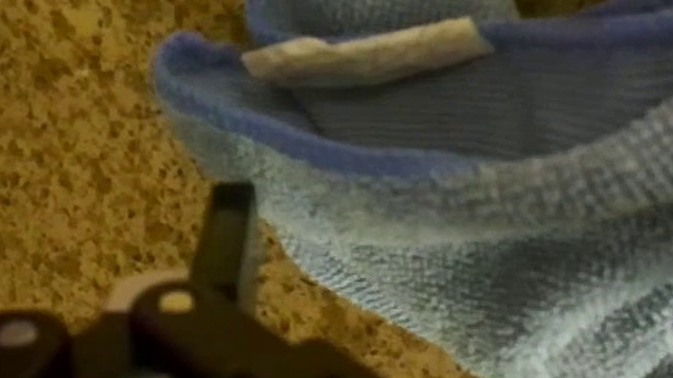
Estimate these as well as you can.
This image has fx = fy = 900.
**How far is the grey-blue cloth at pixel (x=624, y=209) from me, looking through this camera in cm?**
13.9

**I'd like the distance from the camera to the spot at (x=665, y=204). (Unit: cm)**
13.8

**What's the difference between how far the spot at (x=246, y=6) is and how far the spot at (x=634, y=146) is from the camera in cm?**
7.2

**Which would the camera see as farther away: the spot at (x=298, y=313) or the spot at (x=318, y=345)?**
spot at (x=298, y=313)

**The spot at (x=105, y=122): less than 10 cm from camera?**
No.

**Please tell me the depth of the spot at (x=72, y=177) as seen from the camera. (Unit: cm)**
27.7

